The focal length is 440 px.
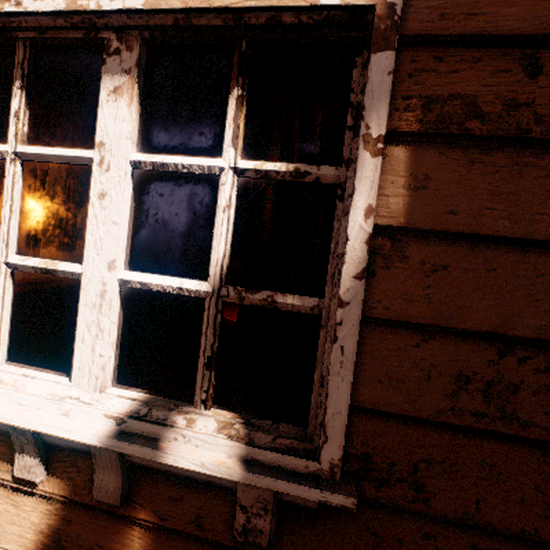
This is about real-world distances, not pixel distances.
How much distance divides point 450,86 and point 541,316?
1.77 ft

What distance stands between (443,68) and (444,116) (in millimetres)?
112

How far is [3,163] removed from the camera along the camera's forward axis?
1.33 metres

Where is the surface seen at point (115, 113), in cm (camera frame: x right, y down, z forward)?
(-45, -45, 116)

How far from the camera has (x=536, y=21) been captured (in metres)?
1.01

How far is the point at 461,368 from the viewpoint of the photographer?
108 cm

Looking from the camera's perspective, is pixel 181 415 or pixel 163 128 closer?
pixel 181 415

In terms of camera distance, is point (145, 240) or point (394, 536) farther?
point (145, 240)

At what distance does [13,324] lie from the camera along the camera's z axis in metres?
3.48

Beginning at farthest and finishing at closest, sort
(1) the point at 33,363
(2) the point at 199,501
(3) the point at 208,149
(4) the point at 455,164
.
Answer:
(3) the point at 208,149, (1) the point at 33,363, (2) the point at 199,501, (4) the point at 455,164

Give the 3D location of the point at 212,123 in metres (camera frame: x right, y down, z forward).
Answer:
(-1.15, -2.71, 7.68)

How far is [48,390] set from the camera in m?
1.19

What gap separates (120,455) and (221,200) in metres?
0.71

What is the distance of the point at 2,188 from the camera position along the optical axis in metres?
1.34

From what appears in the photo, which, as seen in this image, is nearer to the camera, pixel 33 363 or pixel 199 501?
pixel 199 501

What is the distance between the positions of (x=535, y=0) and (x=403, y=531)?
1.22m

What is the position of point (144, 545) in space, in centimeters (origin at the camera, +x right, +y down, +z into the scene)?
(-36, 74, 119)

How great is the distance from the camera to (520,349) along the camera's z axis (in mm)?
1070

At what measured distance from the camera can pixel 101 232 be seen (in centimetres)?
118

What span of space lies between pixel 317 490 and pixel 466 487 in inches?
13.3

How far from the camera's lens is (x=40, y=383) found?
3.95 feet

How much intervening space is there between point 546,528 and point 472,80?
0.99 metres

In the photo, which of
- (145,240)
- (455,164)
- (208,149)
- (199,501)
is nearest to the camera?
(455,164)
